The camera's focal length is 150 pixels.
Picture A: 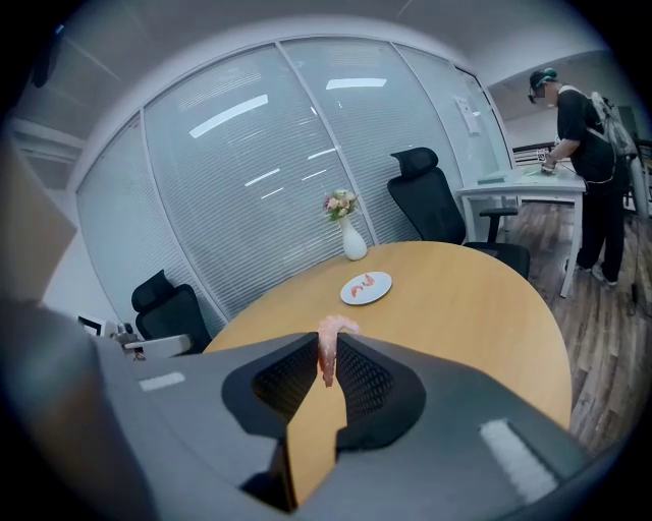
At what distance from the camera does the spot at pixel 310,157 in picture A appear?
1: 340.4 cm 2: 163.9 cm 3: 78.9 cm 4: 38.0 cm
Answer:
3
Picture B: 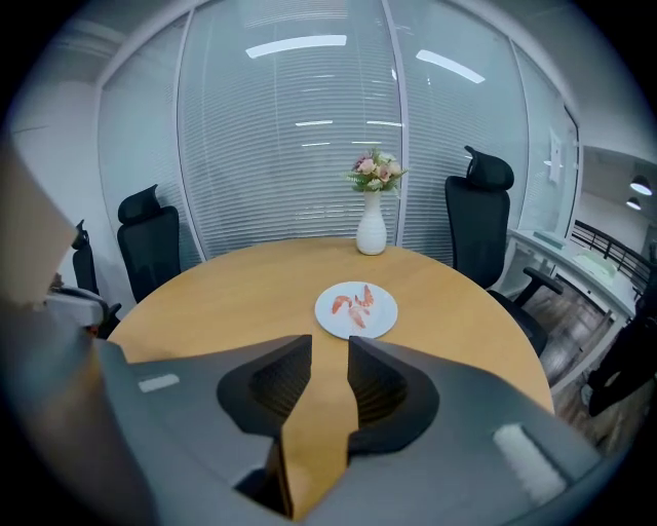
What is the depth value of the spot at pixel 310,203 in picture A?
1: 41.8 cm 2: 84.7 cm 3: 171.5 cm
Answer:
2
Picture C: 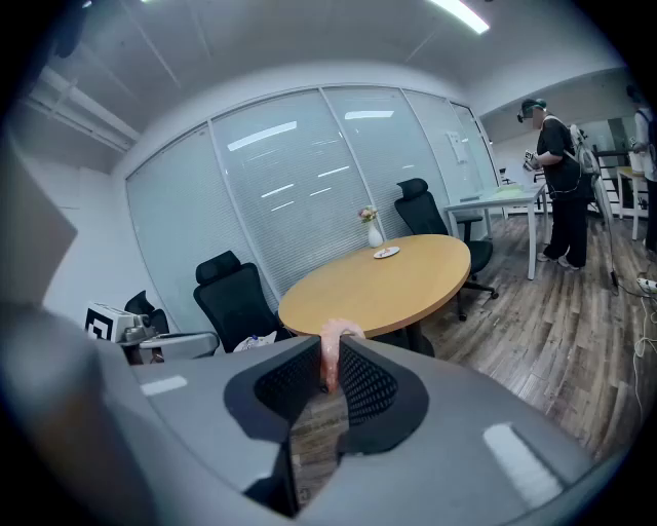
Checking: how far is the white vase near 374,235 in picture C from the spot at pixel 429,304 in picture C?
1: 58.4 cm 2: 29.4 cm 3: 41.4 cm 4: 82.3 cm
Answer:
4
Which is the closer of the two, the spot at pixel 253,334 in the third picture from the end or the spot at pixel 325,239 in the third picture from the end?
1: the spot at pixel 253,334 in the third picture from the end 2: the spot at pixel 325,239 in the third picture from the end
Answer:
1
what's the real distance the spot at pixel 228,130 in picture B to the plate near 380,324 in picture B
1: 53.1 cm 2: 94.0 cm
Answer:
2
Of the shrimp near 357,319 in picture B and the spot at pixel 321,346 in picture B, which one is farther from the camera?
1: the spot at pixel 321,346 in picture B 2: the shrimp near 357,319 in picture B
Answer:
2
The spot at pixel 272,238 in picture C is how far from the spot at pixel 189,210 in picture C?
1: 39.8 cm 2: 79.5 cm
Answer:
2
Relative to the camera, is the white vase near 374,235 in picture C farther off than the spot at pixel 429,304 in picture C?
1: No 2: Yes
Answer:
2
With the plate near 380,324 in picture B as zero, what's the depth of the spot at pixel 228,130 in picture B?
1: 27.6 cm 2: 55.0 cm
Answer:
1
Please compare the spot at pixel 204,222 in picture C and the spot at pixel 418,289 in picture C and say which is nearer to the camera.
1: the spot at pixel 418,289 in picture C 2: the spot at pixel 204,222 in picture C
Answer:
1
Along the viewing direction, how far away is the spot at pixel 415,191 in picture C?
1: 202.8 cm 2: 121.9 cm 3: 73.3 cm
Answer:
2
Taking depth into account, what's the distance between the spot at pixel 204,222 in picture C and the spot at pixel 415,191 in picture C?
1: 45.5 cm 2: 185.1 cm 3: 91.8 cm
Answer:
2
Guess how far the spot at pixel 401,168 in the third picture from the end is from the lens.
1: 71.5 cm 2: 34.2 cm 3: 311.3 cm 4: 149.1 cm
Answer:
1
